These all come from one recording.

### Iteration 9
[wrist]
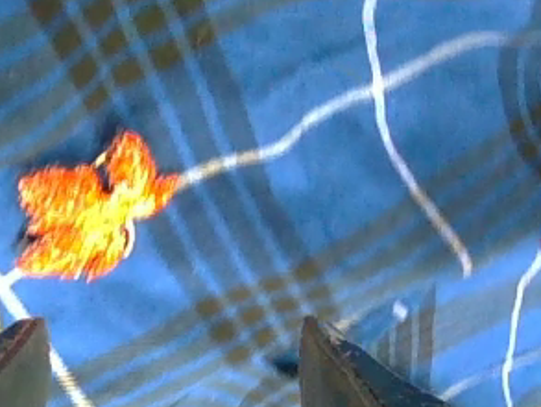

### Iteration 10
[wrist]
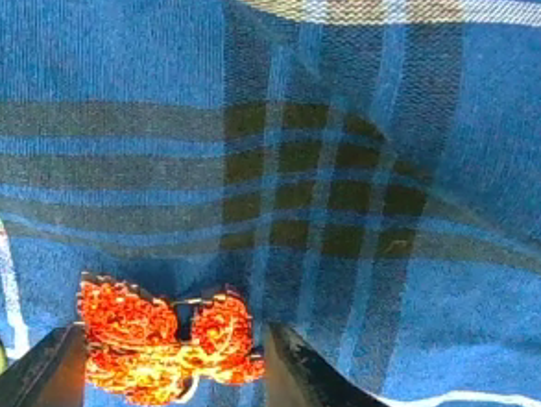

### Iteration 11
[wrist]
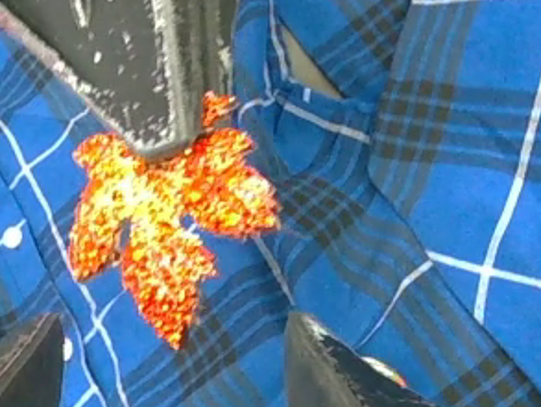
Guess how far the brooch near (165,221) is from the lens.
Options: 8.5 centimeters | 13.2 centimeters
13.2 centimeters
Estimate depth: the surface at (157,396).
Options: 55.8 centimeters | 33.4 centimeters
33.4 centimeters
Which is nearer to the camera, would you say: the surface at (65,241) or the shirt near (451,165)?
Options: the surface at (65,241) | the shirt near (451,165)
the shirt near (451,165)
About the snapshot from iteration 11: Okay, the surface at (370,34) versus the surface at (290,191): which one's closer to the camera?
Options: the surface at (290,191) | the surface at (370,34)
the surface at (290,191)
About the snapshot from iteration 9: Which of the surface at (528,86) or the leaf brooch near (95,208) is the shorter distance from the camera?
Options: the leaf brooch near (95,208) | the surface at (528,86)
the leaf brooch near (95,208)
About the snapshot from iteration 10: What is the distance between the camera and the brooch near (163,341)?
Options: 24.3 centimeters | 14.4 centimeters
14.4 centimeters
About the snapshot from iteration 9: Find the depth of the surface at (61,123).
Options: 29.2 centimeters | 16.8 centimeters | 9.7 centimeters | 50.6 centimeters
16.8 centimeters
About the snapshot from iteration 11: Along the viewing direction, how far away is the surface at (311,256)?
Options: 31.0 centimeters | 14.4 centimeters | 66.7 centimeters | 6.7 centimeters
31.0 centimeters
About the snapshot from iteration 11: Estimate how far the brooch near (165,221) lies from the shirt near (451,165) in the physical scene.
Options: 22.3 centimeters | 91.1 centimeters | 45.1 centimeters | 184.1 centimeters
22.3 centimeters
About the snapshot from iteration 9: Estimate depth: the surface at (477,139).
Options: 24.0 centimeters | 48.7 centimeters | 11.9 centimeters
24.0 centimeters
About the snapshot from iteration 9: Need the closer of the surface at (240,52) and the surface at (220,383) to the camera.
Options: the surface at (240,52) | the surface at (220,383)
the surface at (240,52)
